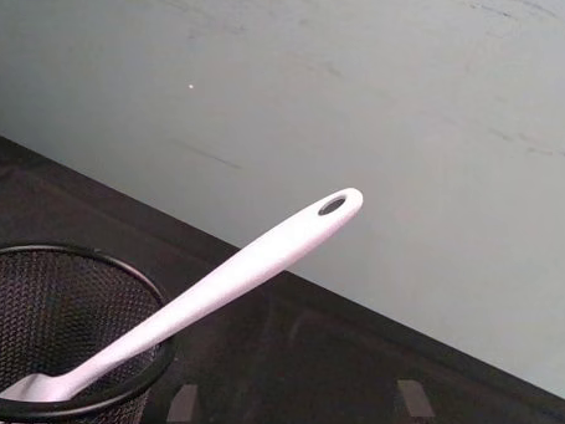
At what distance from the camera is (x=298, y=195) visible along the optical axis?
74.5 cm

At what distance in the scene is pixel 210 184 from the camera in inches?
30.83

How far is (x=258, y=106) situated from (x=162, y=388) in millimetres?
494

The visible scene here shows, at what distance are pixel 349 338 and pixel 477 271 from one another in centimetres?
39.7

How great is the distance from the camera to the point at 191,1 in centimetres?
68.0

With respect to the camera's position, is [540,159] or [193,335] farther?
[540,159]

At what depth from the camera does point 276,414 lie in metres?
0.304

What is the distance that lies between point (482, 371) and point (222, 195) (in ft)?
1.604

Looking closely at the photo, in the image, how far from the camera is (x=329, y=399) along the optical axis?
1.071 feet

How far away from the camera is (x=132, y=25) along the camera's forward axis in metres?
0.718

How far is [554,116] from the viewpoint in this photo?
60.1 centimetres

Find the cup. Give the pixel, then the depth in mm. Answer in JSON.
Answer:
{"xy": [27, 353], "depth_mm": 216}

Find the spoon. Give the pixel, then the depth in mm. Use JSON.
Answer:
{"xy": [227, 280], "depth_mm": 165}

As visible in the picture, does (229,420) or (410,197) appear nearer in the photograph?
(229,420)

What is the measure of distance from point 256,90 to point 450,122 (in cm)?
26.8

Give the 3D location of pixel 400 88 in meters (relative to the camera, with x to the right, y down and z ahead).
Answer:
(0.153, -0.160, 0.642)

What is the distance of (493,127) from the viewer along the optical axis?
62.7cm

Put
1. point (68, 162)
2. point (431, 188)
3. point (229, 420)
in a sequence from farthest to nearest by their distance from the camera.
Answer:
point (68, 162) > point (431, 188) > point (229, 420)

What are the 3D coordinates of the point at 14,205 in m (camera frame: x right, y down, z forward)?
(-0.224, -0.005, 0.399)
